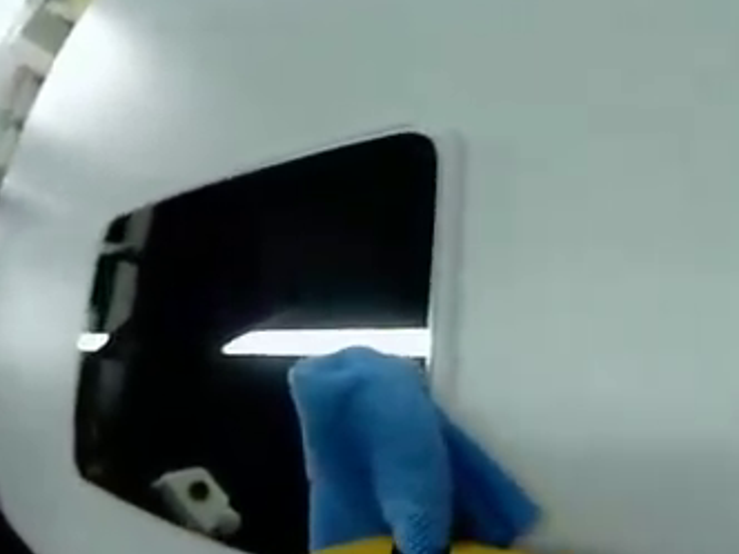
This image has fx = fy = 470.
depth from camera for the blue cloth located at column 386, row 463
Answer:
That's 109 millimetres.
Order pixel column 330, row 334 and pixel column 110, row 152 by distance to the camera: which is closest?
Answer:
I'd say pixel column 330, row 334.
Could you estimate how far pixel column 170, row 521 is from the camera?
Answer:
Roughly 177 millimetres.
